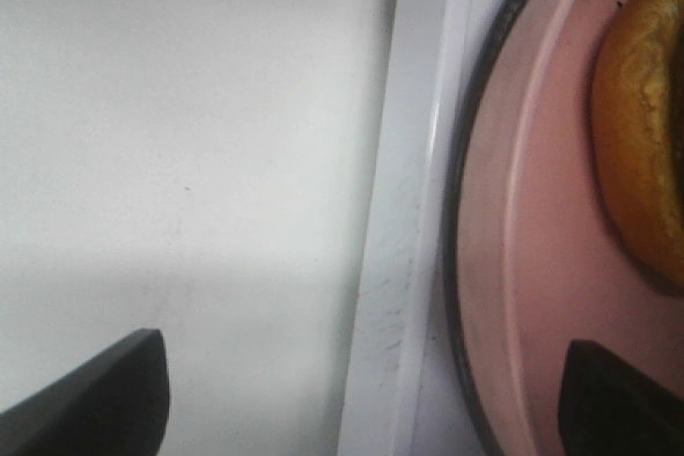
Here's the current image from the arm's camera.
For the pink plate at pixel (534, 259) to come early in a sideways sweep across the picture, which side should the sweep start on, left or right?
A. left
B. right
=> B.
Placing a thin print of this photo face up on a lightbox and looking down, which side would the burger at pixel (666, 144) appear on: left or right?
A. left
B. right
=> B.
